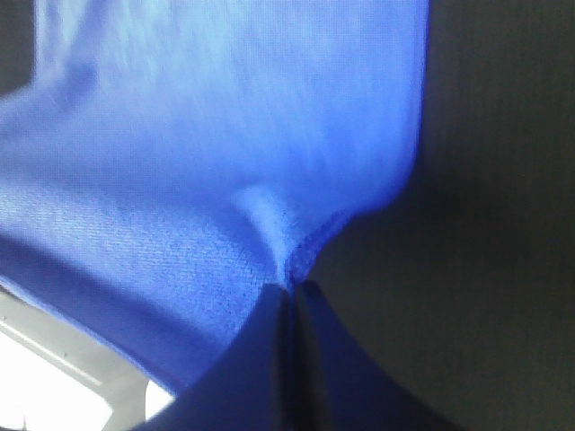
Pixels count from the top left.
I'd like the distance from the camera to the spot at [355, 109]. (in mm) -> The spot at [355, 109] is at a depth of 205 mm.
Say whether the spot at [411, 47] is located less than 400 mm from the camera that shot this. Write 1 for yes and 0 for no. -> 1
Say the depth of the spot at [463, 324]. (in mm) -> From the lens, the spot at [463, 324] is about 193 mm away.
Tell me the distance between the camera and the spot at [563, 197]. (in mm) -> The spot at [563, 197] has a depth from the camera of 167 mm.
